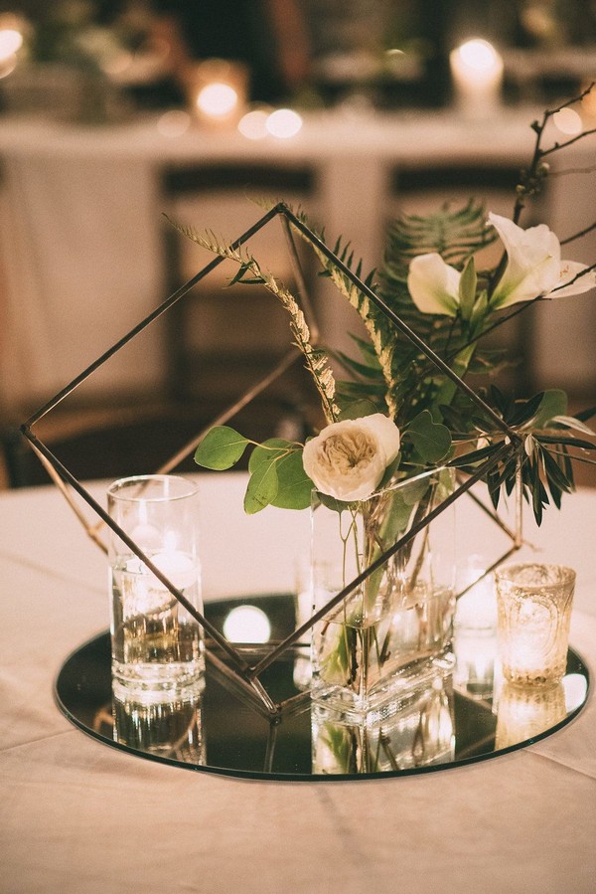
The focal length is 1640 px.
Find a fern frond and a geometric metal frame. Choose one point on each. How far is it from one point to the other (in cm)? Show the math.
Fern frond: pixel (361, 304), depth ≈ 109.7 cm
Geometric metal frame: pixel (212, 635), depth ≈ 111.7 cm
Gap in the image plane ≈ 24.6 cm
Depth gap = 111.7 - 109.7 = 2.0 cm
Distance = sqrt(gap in the image plane^2 + depth gap^2) = sqrt(24.6^2 + 2.0^2) = 24.7 cm
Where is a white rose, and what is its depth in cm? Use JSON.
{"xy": [352, 456], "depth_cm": 105.2}
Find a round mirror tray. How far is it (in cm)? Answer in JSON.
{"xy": [310, 726], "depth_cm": 113.2}
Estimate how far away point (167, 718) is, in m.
1.149
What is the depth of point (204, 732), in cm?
112.9
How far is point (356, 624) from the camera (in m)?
1.116
